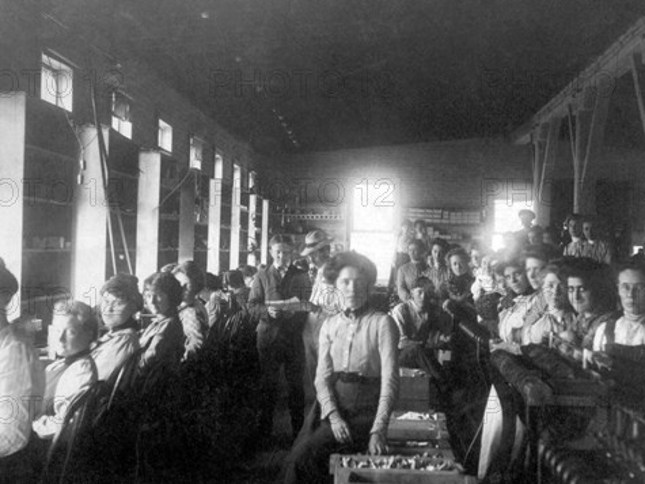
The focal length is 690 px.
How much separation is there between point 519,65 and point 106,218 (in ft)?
17.4

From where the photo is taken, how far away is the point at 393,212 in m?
14.0

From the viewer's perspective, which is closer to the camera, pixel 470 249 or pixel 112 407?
pixel 112 407

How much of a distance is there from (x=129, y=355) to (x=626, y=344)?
217 centimetres

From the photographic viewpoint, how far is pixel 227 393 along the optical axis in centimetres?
498

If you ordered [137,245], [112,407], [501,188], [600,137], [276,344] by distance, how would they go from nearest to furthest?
[112,407]
[276,344]
[137,245]
[600,137]
[501,188]

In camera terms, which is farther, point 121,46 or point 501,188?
point 501,188

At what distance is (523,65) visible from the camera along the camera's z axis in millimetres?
8290

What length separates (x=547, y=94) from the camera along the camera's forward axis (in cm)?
1010

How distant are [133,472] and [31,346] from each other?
3.40 ft

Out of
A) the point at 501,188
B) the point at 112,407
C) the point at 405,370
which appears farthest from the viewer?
the point at 501,188

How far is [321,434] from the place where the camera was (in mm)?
3097

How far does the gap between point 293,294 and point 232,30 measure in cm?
241

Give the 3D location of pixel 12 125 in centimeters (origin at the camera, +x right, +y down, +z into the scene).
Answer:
(-191, -71, 433)

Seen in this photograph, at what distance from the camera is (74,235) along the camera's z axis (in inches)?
219

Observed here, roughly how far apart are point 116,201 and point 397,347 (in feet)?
11.0

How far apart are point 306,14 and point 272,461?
143 inches

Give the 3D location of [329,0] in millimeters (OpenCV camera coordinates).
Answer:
(56, -1926, 5574)

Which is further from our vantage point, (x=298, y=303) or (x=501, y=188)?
(x=501, y=188)

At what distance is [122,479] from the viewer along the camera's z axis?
11.2 ft

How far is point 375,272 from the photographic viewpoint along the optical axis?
3.35m

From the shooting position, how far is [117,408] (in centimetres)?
302

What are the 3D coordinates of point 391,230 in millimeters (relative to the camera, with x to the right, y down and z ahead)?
(1412, -233, 14023)
